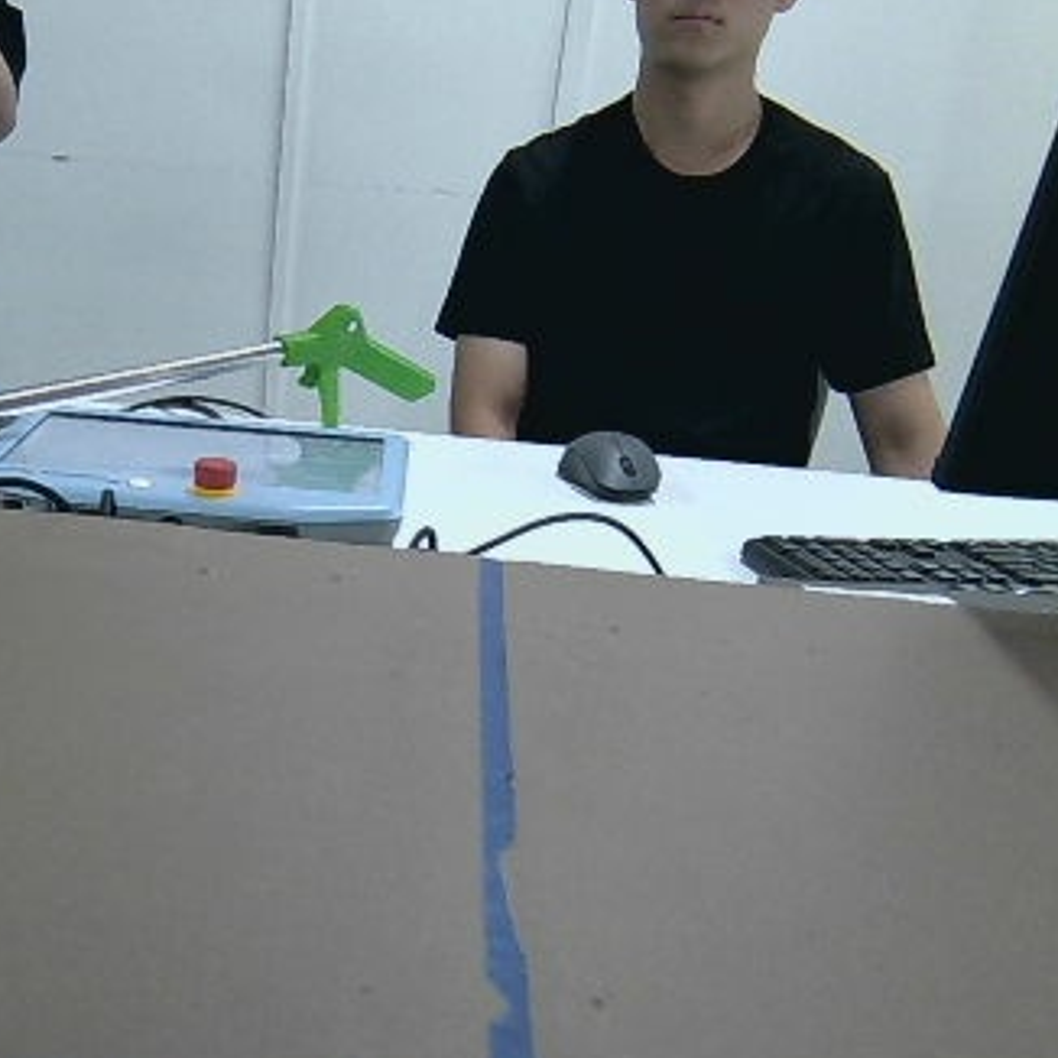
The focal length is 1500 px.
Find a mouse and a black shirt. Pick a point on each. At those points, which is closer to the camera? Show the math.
Mouse: pixel (605, 465), depth ≈ 118.8 cm
Black shirt: pixel (683, 313), depth ≈ 161.5 cm
Compare the depths: 118.8 < 161.5
Answer: mouse
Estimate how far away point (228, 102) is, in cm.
236.3
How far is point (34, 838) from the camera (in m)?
0.405
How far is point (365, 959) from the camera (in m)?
0.365
